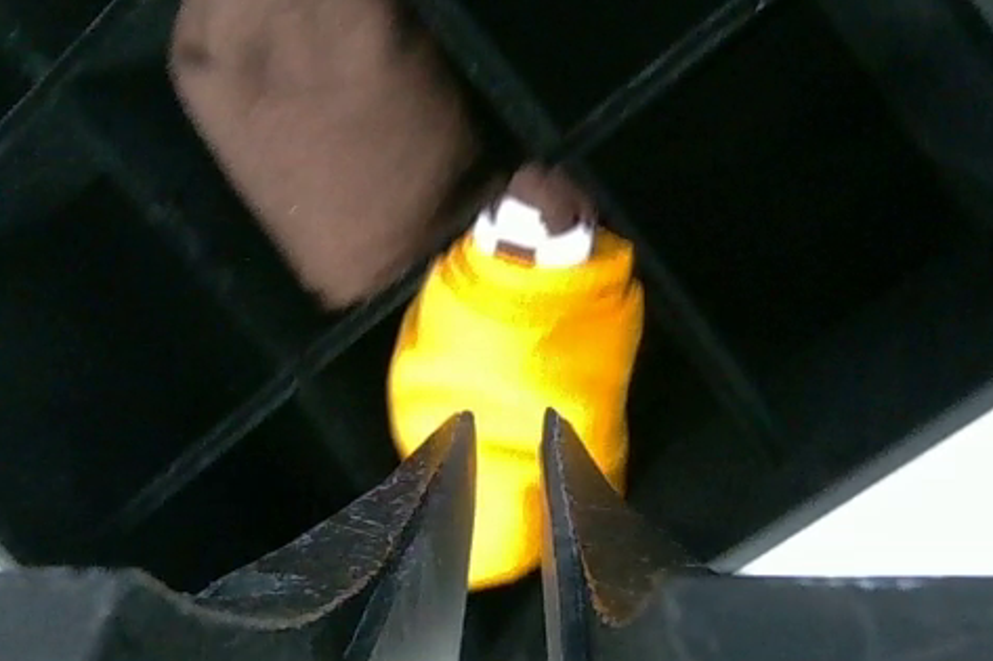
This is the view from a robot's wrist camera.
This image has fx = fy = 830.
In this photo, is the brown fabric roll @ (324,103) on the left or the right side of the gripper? left
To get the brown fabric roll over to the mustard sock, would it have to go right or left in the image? right
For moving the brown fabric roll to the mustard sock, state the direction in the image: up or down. down
